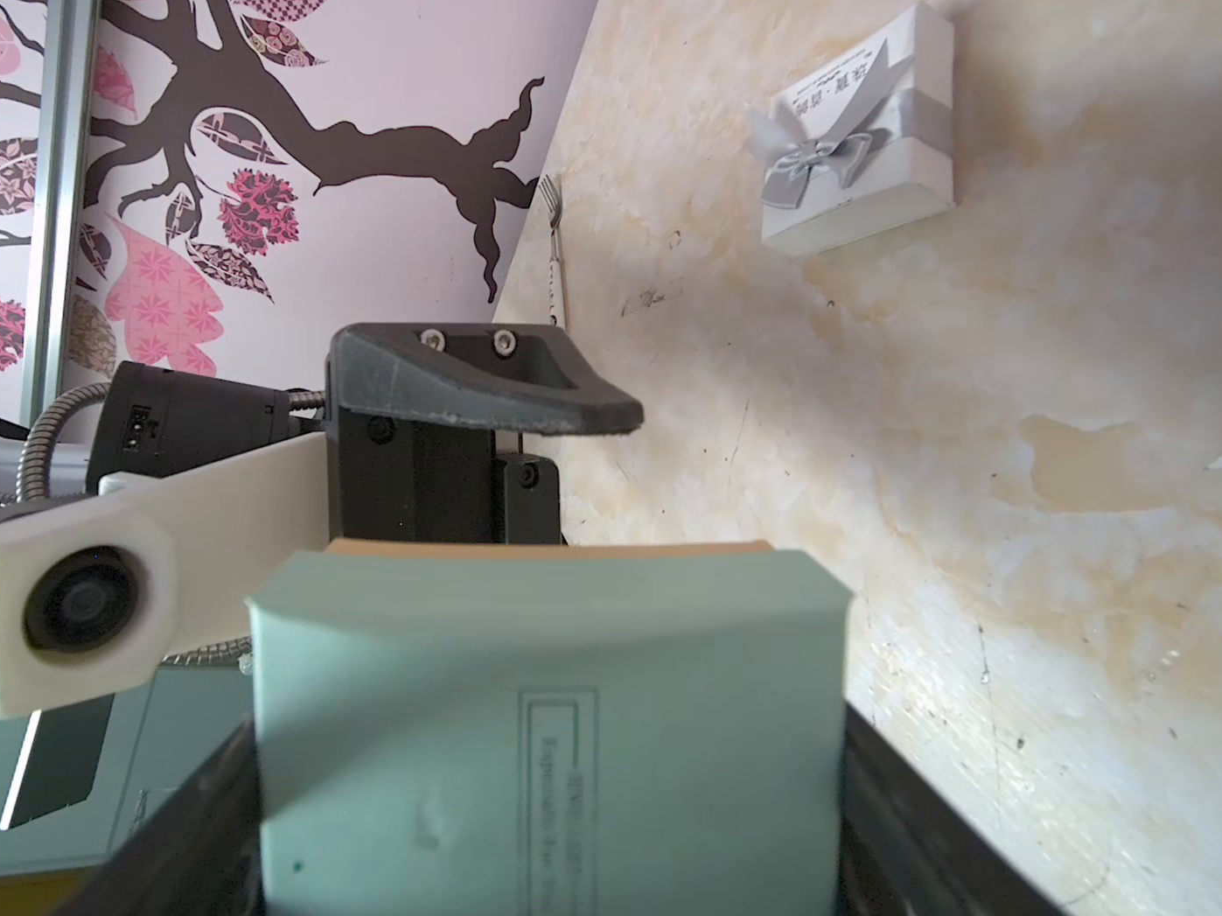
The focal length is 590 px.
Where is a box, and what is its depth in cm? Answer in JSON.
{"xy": [881, 184], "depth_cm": 23.0}
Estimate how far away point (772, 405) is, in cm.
30.6
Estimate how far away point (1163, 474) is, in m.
0.17
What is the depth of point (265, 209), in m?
0.62
